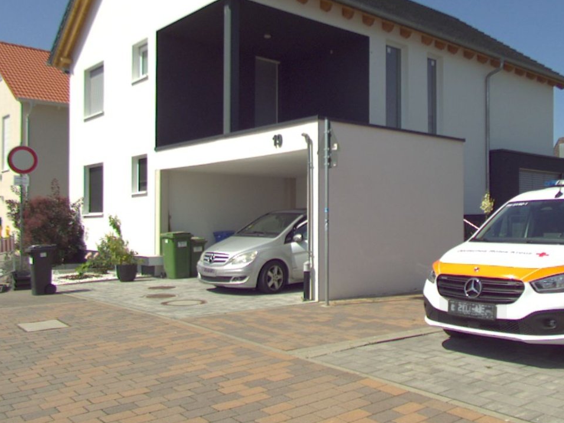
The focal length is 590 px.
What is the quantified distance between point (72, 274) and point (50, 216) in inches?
110

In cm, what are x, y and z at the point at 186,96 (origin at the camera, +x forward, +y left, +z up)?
(1513, 241, 284)

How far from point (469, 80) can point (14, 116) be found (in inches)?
687

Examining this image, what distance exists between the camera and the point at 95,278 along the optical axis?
1515cm

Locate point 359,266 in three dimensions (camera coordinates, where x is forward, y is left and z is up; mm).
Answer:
(10499, -1405, -949)

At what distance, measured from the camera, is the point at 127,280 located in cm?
1345

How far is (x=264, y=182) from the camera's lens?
655 inches

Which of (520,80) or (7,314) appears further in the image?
(520,80)

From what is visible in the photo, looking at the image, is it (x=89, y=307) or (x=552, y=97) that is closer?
(x=89, y=307)

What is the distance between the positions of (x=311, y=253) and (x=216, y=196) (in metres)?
6.22

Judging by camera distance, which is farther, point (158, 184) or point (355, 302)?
point (158, 184)

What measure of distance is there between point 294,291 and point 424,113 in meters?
7.22

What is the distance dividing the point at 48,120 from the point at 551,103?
1929 centimetres

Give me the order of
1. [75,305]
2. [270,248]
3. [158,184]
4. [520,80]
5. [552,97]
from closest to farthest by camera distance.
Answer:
[75,305], [270,248], [158,184], [520,80], [552,97]

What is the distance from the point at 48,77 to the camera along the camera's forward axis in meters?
26.2

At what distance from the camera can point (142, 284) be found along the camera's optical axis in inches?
529

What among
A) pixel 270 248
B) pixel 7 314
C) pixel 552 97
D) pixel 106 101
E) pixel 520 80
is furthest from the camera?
pixel 552 97

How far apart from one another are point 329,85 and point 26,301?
9122mm

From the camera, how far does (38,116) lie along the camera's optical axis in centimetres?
2380

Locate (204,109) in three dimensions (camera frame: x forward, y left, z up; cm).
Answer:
(1547, 199, 258)

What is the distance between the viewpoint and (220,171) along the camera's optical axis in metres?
14.3

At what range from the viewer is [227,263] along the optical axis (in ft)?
35.0

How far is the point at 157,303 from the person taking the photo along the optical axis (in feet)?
33.4
